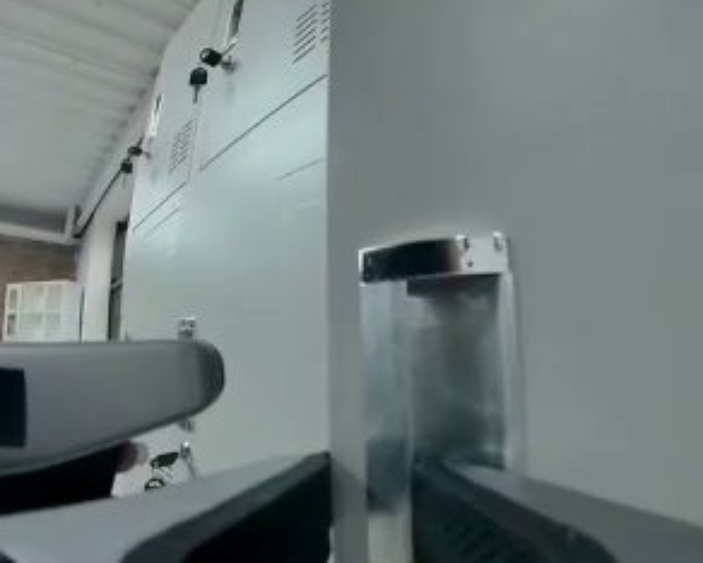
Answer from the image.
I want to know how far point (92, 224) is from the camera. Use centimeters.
355
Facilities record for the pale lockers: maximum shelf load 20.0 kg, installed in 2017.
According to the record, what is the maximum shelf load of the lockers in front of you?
20.0 kg
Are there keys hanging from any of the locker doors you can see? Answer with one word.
Yes
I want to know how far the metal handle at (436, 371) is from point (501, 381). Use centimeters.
2
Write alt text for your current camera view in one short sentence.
A gripper reaches toward a recessed metal pull on a grey panel beside a row of pale metal lockers.
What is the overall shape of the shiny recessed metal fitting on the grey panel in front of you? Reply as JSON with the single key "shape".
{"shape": "rectangular"}
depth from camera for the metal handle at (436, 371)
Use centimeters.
11
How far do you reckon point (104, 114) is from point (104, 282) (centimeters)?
191
